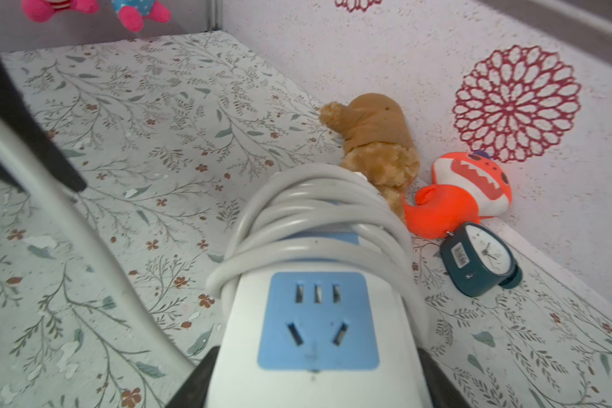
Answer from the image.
If they were exactly equal in size, which would fill less of the frame: the brown teddy or the plug?
the brown teddy
If pixels are streamed from the bottom row upward, does the brown teddy arrive after the plug?
yes
